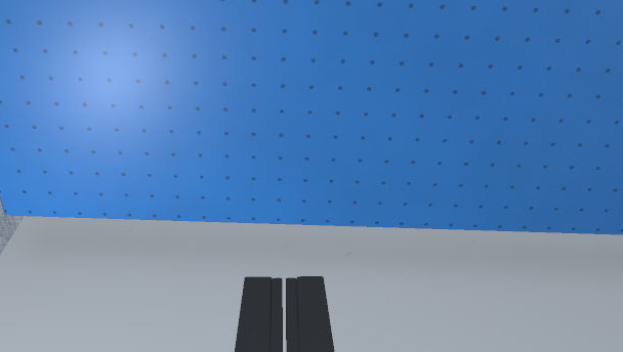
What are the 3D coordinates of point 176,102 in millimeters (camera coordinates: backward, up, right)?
(-325, 43, -78)

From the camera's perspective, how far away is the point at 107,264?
38.8cm

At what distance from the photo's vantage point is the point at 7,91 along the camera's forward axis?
31.7cm

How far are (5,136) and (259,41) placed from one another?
0.167m

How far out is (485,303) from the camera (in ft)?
1.255

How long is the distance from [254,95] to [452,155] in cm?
12.7

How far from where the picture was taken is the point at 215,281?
0.382 meters

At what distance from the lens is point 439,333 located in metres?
0.360

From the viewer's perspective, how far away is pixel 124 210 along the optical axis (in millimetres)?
370

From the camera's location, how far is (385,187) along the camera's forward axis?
0.365 metres

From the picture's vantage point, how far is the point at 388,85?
0.323 m

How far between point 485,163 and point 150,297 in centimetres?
22.9

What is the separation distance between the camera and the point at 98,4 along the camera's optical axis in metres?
0.290

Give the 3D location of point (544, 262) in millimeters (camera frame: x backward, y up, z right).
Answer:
(-419, -62, 167)

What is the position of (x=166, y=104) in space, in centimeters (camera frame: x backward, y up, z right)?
(-32.5, 4.2, -8.5)
